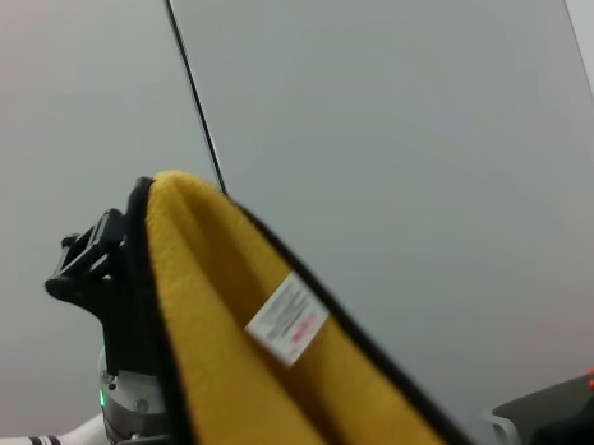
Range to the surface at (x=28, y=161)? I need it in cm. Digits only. 77.0
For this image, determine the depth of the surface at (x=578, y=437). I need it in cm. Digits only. 52.7
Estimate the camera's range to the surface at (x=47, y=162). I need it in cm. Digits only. 77.1
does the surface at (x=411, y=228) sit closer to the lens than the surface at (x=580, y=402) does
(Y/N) N.
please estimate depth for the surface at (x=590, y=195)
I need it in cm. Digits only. 80.8
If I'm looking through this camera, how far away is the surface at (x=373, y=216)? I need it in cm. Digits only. 78.5
